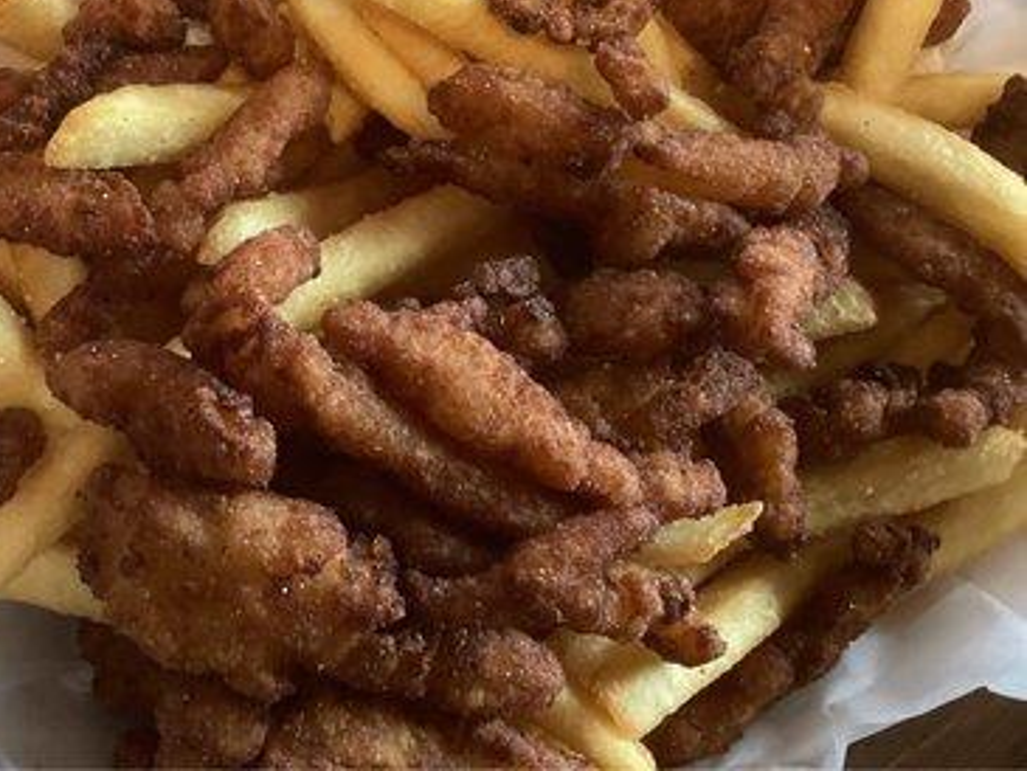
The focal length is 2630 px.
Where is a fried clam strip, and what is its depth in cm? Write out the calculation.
Pixel: (341, 392)
Opposite edges: (209, 285), (521, 536)
Span in pixels = √((521 − 209)² + (536 − 285)²) = 400 px
Physical span ≈ 5.5 cm
Depth = focal length × physical span ÷ span in pixels = 2630 × 5.5 ÷ 400 = 36.2 cm
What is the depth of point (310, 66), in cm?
40.3
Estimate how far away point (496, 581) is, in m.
0.36
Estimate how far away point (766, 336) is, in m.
0.37
